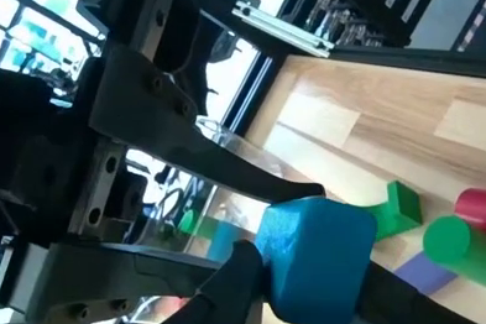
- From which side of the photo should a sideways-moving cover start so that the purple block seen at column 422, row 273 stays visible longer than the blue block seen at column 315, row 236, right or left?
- left
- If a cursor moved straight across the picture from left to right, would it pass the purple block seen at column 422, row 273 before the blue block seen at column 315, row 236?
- no
